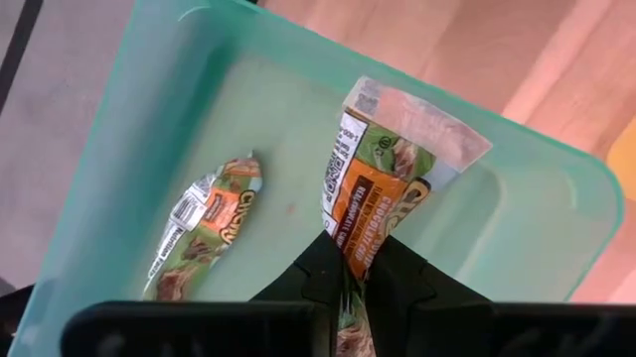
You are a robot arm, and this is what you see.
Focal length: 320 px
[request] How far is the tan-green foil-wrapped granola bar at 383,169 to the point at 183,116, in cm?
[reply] 12.9 centimeters
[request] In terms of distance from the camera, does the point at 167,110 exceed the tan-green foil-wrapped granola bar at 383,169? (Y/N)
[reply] Y
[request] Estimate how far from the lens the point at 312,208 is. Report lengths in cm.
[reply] 16.4 centimeters
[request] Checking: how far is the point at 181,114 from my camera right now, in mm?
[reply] 165 millimeters
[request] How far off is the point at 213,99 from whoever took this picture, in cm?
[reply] 16.7 centimeters
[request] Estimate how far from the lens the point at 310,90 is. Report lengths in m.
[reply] 0.157 meters
